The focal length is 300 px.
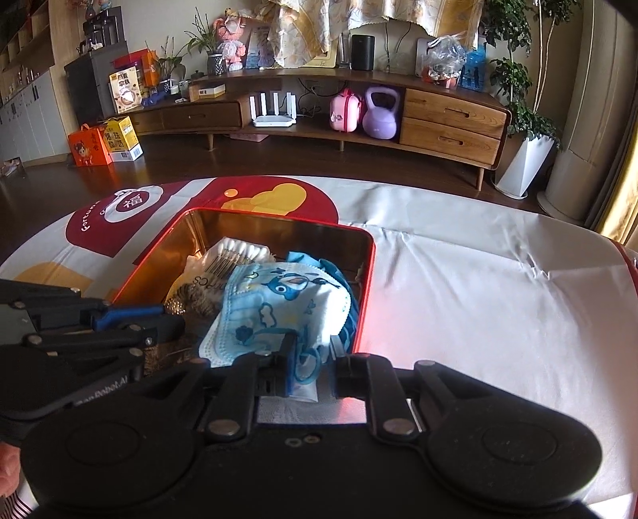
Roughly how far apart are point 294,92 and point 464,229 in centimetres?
152.0

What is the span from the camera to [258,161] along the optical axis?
1.496 meters

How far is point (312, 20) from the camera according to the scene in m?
1.111

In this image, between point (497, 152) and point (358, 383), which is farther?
point (497, 152)

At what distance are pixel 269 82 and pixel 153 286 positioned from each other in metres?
1.545

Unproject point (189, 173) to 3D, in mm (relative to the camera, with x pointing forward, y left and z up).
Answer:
(1452, 667, 530)

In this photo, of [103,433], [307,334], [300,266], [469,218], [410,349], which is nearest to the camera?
[103,433]

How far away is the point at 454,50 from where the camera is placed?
967 mm

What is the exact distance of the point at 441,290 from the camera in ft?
0.885

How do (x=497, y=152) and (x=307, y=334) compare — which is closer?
(x=307, y=334)

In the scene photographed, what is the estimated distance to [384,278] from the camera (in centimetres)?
28.2

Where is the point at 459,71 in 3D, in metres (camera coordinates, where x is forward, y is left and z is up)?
(1.042, -0.692, 0.946)

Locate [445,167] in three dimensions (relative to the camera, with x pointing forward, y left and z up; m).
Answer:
(1.441, -0.726, 0.571)

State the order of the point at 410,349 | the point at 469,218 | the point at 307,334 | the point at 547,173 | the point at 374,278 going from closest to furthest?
the point at 307,334, the point at 410,349, the point at 374,278, the point at 469,218, the point at 547,173

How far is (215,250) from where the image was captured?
0.229 m

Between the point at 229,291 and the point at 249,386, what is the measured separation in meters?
0.089

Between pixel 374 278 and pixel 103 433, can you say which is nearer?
pixel 103 433

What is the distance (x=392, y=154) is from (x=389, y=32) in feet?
2.345

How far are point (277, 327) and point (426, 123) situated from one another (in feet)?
4.492

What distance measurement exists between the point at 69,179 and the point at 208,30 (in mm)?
1494

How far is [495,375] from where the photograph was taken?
0.672 ft

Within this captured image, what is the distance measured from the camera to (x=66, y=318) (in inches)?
5.15

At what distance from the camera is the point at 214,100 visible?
135.7 cm
